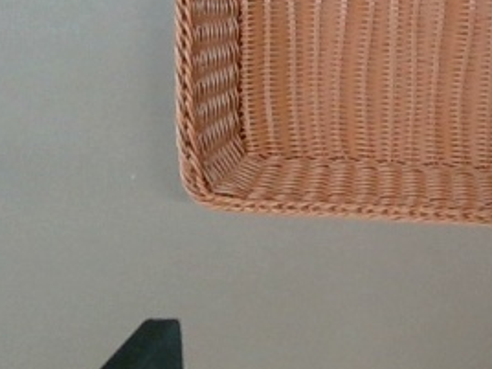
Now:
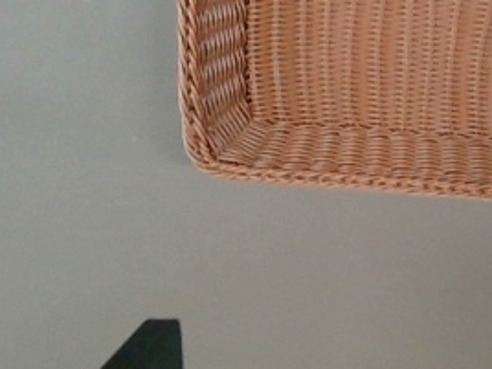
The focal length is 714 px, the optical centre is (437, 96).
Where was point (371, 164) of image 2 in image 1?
[360, 193]
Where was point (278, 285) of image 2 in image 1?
[272, 316]
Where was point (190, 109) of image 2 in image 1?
[186, 144]
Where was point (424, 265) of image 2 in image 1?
[414, 292]
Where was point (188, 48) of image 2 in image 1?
[184, 87]
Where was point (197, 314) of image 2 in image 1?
[194, 347]
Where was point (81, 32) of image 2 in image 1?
[84, 75]
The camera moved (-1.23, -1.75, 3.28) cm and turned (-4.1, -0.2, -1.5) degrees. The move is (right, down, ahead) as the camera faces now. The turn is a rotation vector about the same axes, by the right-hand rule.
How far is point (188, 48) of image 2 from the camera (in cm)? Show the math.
Match in image 1: (184, 87)
Lens distortion: small
With the camera's turn undone = (184, 87) rotated by (4.1, 0.2, 1.5) degrees = (187, 29)
Parallax in y = 29 - 48 = -19 px
Pixels from centre = 29 - 96 = -67 px
Depth = (focal length * move down - pixels from centre * move ahead) / parallax = (714 * (-1.75) - (-67) * 3.28) / (-19) = (-1249.5 - (-219.76)) / (-19) = -1029.74 / (-19) = 54.2 cm
